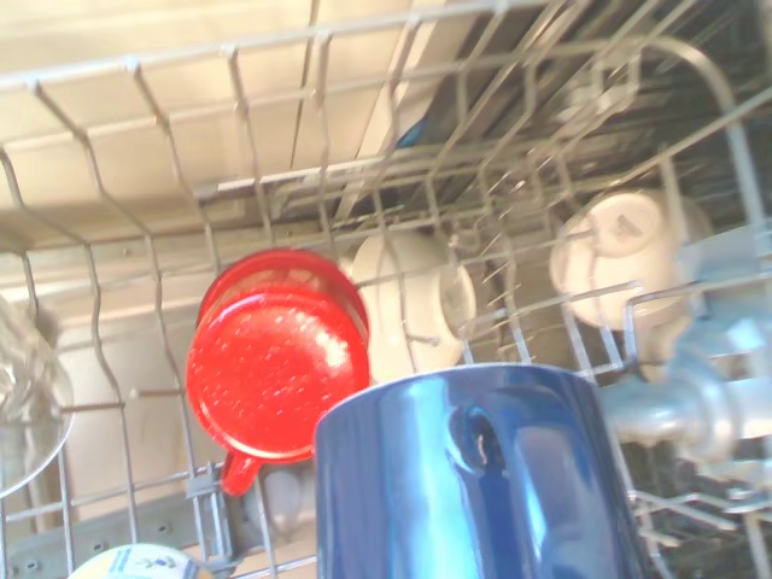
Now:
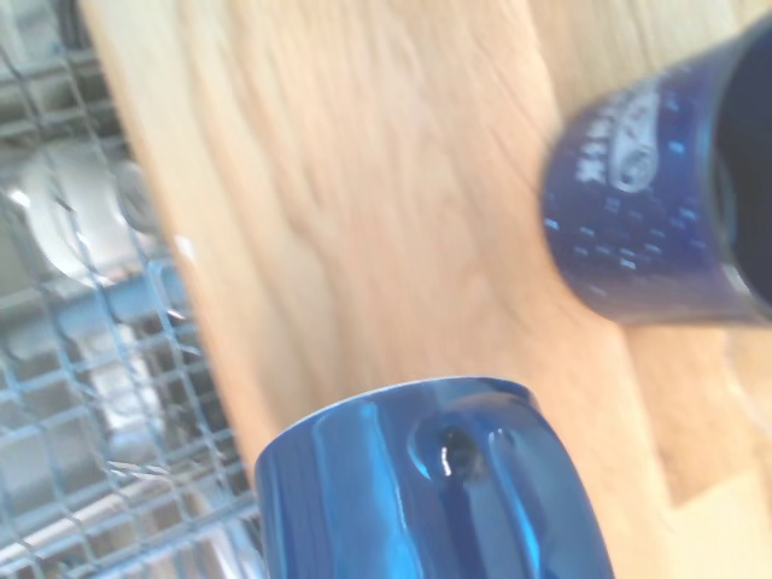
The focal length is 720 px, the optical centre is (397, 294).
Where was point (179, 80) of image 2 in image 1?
out of view
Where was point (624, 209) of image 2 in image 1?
out of view
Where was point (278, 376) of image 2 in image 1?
out of view
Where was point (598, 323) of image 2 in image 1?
out of view
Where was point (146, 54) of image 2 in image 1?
out of view
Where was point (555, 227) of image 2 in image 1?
out of view
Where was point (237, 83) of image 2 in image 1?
out of view
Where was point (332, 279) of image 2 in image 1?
out of view
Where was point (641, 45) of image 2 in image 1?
out of view
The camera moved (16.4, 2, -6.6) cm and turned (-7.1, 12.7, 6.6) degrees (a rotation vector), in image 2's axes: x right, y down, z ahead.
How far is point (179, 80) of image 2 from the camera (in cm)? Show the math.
Same point in image 1: out of view, so can't triangulate
Depth: about 23.1 cm
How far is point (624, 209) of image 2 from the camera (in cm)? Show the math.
Same point in image 1: out of view, so can't triangulate
Depth: about 23.2 cm
